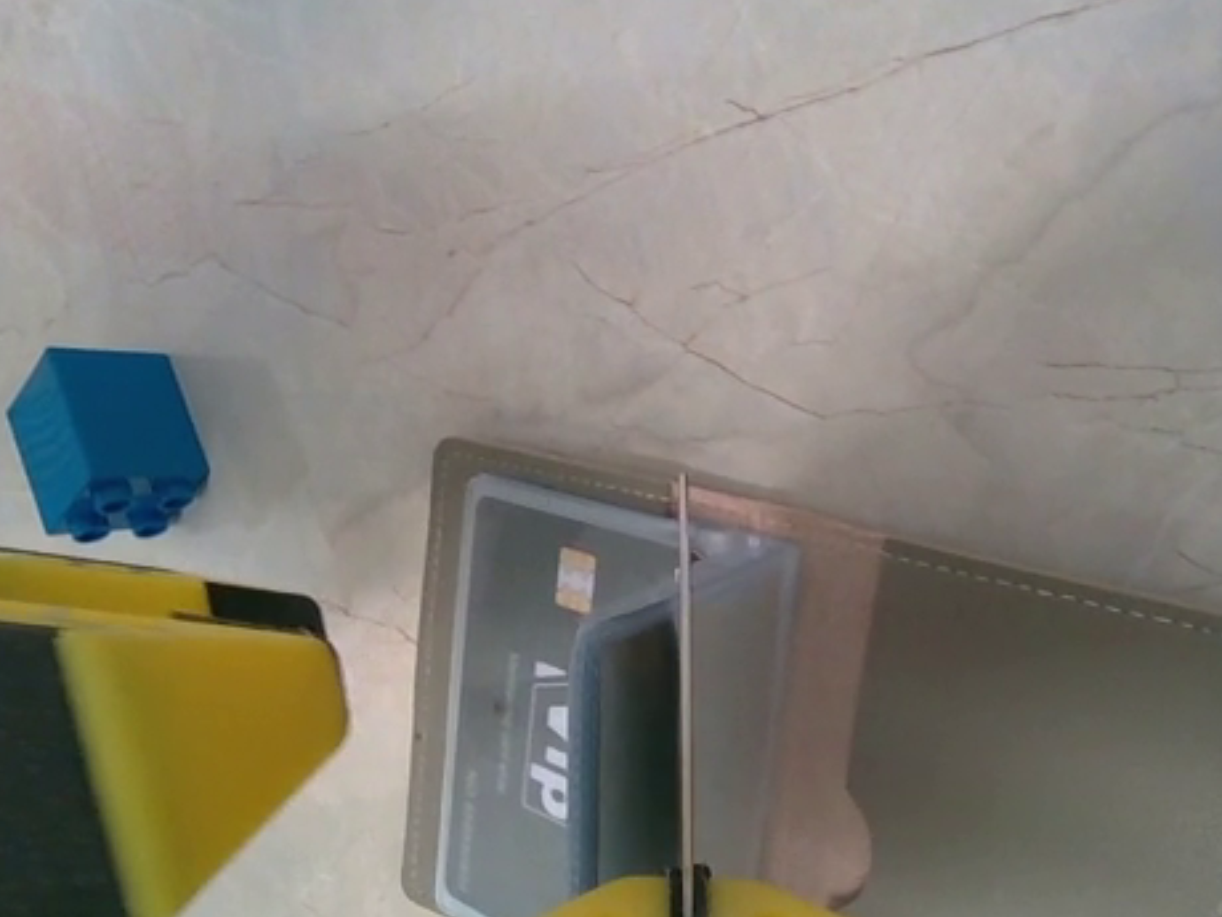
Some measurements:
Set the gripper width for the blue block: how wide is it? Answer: 43 mm
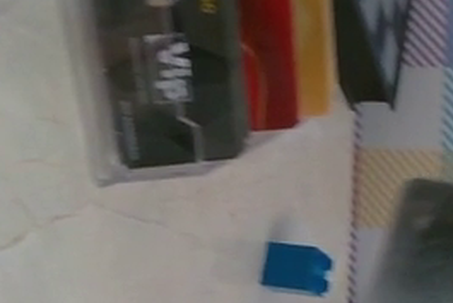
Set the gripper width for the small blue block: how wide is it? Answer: 31 mm
